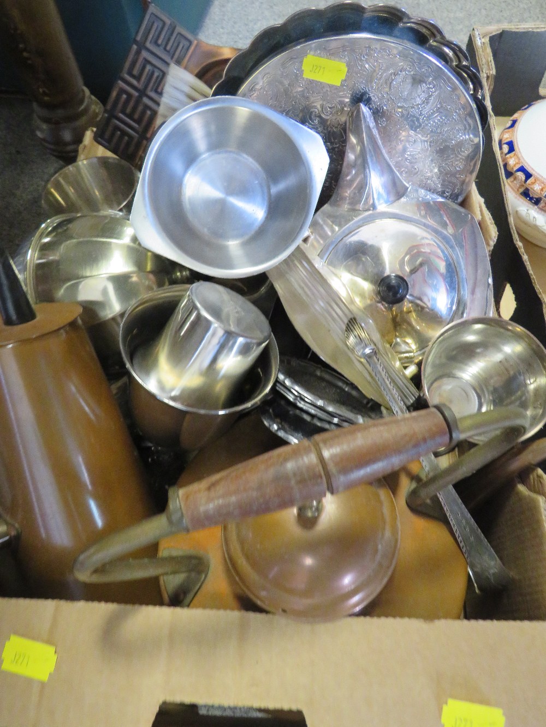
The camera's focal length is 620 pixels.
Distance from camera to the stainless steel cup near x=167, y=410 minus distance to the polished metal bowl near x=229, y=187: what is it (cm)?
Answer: -6.5
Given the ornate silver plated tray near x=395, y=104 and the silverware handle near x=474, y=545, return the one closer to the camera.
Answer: silverware handle
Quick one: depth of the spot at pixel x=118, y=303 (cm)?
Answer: 45.0
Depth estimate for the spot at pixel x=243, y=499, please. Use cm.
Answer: 26.8
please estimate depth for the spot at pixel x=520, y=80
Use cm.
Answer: 66.1
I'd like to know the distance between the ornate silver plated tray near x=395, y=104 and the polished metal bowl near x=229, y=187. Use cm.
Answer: 14.5
